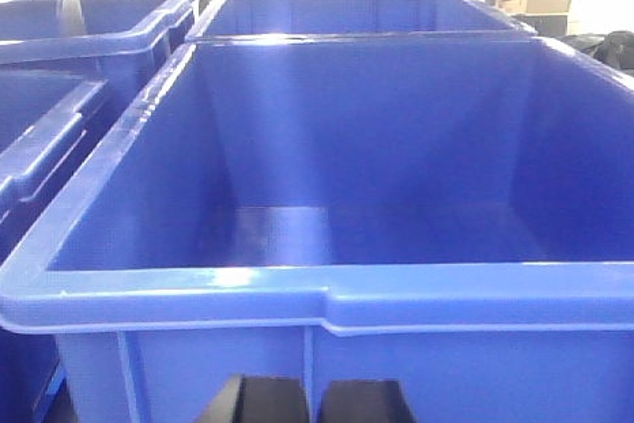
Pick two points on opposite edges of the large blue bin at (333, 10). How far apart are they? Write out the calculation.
True span ≈ 34.7 cm
Opposite edges: (202, 13), (492, 7)
Apparent span = √((492 − 202)² + (13 − 7)²) = 290 px
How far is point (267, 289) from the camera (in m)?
0.238
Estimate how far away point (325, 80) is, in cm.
64.7
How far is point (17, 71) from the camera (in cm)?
53.4
